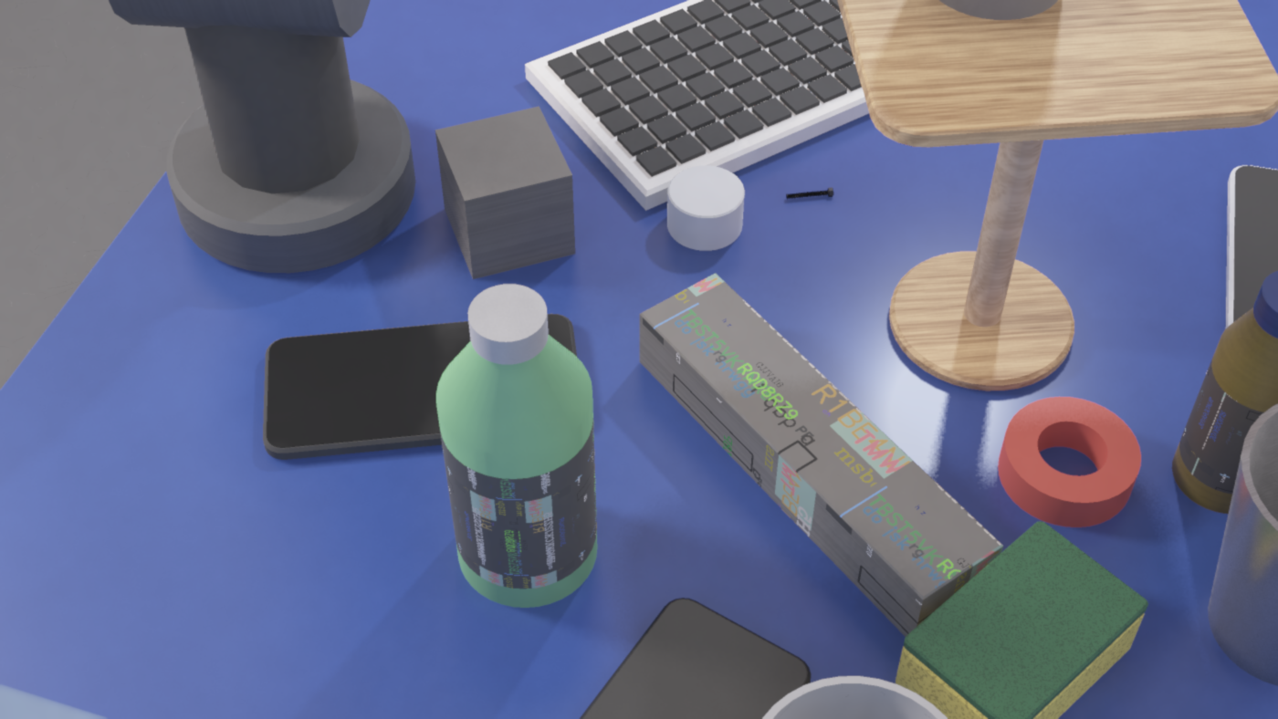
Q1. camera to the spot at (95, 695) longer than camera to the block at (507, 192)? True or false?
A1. false

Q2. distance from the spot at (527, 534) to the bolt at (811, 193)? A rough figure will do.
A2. 30 centimeters

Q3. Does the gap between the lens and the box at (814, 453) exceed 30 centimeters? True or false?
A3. true

